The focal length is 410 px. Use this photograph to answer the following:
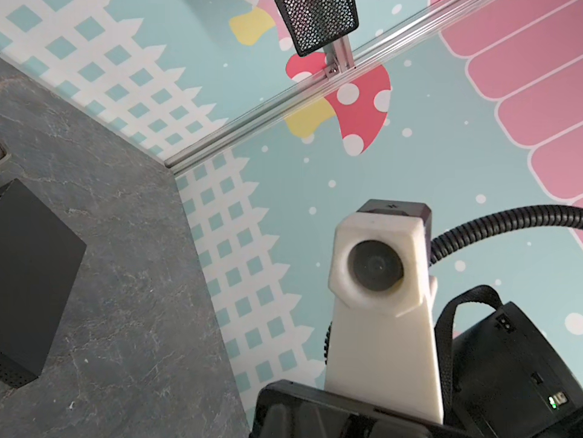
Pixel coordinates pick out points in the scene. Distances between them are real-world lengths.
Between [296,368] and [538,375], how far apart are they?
1.930ft

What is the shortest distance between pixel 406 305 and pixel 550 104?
747 mm

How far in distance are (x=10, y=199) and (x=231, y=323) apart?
19.52 inches

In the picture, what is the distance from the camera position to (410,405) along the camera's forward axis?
0.17m

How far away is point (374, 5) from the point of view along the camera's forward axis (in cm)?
74.9

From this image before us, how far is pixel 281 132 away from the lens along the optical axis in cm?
87.1

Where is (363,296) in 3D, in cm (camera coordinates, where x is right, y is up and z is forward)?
(2.8, -2.7, 15.6)

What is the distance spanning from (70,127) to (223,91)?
0.995 feet

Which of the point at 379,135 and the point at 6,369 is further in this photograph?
the point at 379,135

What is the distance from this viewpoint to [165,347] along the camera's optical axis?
0.57 m

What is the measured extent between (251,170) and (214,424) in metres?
0.46

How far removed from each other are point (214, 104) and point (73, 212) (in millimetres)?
386

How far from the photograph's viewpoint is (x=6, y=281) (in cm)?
34.6

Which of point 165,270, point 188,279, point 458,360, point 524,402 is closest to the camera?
point 524,402

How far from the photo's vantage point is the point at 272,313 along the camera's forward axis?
790 millimetres

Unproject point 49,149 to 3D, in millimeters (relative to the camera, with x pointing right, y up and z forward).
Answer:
(-309, 83, 509)

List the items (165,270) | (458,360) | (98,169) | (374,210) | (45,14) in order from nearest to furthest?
1. (374,210)
2. (458,360)
3. (45,14)
4. (98,169)
5. (165,270)

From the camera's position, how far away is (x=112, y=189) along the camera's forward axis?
61.1 centimetres

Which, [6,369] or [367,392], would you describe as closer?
[367,392]

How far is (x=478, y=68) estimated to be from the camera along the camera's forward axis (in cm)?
77.8

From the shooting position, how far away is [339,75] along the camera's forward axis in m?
0.84

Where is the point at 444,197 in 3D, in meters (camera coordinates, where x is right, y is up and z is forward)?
(0.281, 0.039, 0.744)

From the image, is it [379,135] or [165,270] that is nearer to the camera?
[165,270]
